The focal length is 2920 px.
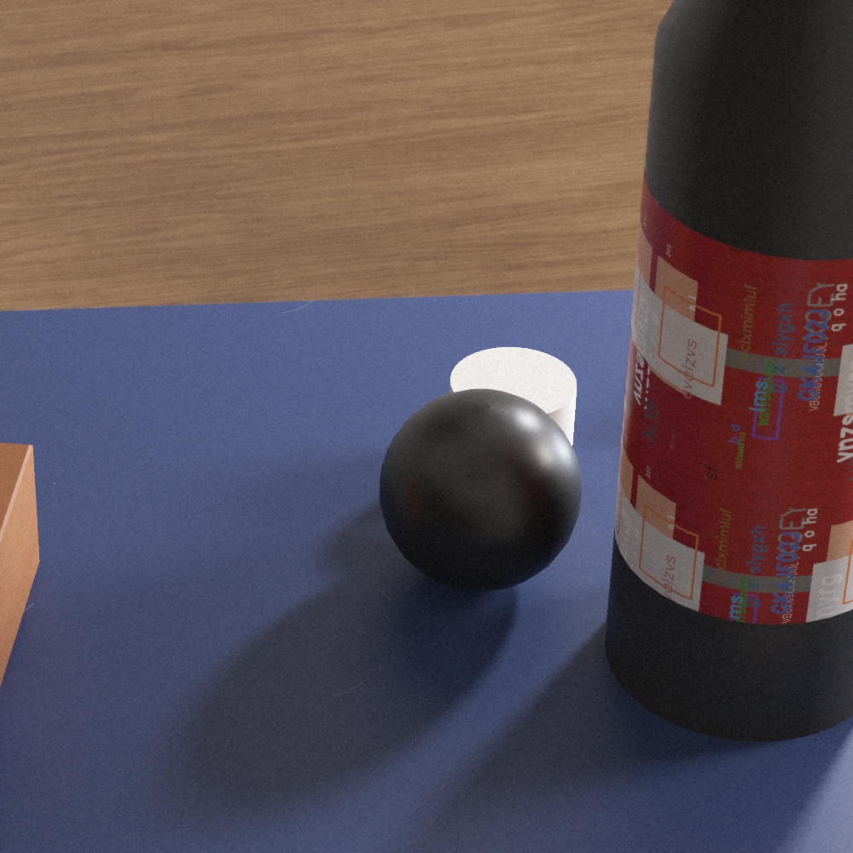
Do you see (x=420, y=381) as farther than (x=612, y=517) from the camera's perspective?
Yes

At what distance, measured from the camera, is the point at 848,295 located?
69.5cm

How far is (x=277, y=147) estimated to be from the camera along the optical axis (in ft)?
12.766

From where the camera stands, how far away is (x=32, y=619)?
80.8cm

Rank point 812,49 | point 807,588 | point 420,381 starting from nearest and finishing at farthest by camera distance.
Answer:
point 812,49, point 807,588, point 420,381

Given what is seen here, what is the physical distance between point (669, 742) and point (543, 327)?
0.203 m

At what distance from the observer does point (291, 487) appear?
0.862 m

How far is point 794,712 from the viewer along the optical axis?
770mm

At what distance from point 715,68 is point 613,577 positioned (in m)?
0.166

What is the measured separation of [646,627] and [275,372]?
189mm

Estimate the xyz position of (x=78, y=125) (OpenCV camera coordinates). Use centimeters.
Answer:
(-46.8, -40.4, 392.2)

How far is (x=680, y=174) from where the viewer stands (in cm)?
69.5

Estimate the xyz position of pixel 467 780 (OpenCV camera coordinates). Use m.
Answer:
(0.011, 0.092, 0.758)

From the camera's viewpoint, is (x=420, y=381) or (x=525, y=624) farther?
(x=420, y=381)

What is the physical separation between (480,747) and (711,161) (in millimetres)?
178

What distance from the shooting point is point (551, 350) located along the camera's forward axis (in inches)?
36.49

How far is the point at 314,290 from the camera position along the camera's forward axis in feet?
11.814
